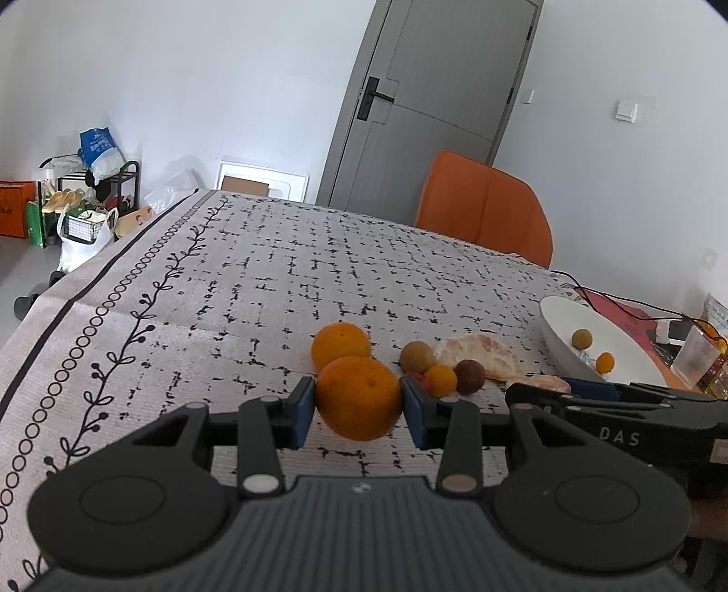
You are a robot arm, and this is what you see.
> Point to the table, then give the depth in millimeters. Not visible? Then just say "can't see it".
<273, 292>, 277 millimetres
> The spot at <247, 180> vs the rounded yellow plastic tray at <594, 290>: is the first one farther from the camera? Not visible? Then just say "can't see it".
can't see it
> Compute the depth of the spot at <280, 356> in camera coordinates.
220 millimetres
